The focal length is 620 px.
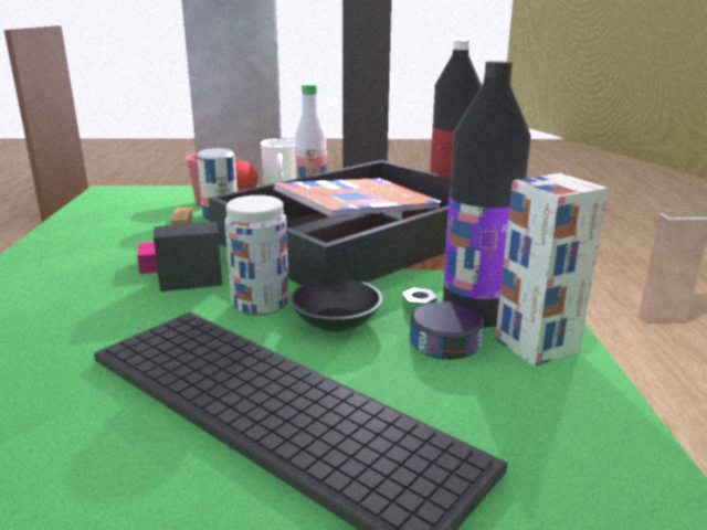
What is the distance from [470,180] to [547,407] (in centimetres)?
26.2

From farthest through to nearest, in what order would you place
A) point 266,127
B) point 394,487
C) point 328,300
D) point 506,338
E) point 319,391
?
1. point 266,127
2. point 328,300
3. point 506,338
4. point 319,391
5. point 394,487

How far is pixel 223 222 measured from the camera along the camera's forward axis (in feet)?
3.28

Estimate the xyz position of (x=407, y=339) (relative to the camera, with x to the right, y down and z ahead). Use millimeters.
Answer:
(64, 89, 742)

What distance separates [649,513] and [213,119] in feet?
7.32

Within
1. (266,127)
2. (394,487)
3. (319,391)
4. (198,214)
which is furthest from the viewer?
(266,127)

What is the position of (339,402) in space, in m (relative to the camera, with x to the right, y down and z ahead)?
(-0.013, 0.132, 0.596)

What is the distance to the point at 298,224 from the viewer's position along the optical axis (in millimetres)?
1114

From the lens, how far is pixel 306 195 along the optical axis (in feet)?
3.27

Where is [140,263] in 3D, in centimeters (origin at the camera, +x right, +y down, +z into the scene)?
(-31.1, -0.2, 90.8)

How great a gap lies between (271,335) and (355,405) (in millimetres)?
195

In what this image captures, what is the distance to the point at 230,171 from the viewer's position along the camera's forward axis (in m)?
1.11

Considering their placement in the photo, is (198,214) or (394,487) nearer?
(394,487)

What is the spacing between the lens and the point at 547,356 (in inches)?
27.16

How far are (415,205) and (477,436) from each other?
0.54 meters

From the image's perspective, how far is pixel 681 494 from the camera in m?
0.51

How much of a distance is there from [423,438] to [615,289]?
7.642 ft

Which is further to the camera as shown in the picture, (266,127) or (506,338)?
(266,127)

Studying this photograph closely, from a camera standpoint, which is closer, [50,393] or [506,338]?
[50,393]

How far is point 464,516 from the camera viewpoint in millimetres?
476

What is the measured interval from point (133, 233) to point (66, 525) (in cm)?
67.2

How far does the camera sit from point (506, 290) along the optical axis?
706 mm

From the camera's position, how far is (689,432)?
5.747 feet
